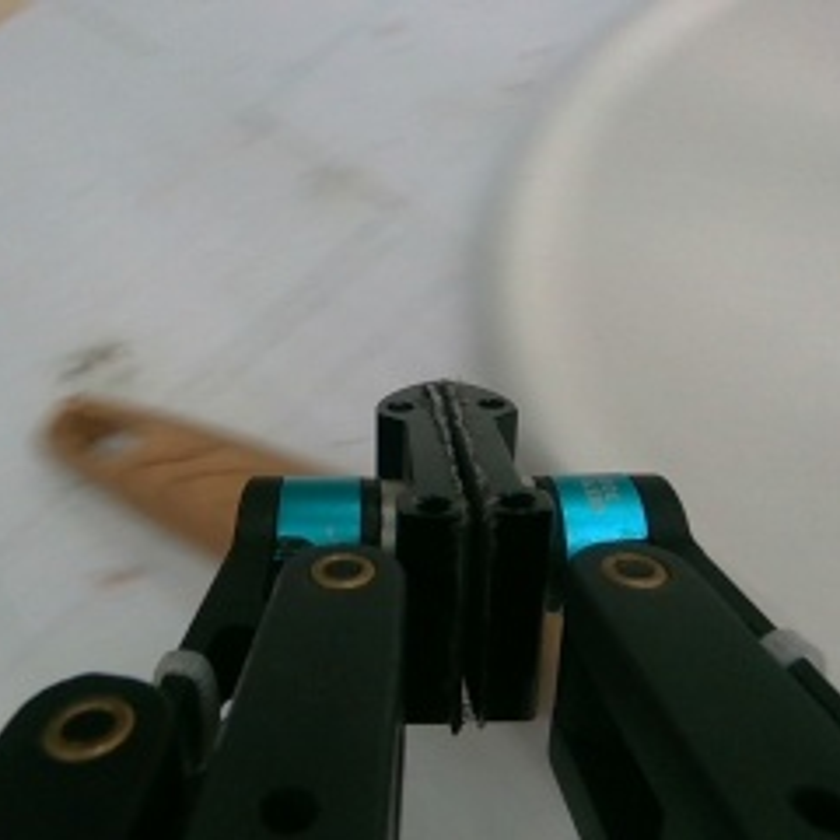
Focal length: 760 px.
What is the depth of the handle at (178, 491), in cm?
16.3
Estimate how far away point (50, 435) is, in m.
0.175
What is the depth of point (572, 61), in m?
0.194
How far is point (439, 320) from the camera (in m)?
0.164
